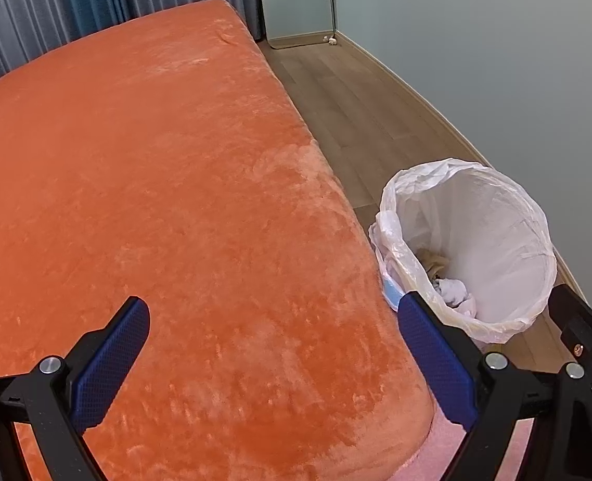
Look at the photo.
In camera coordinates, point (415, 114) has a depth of 136.3cm.
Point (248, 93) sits 59.4cm from the camera.
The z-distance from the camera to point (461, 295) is 48.2cm.
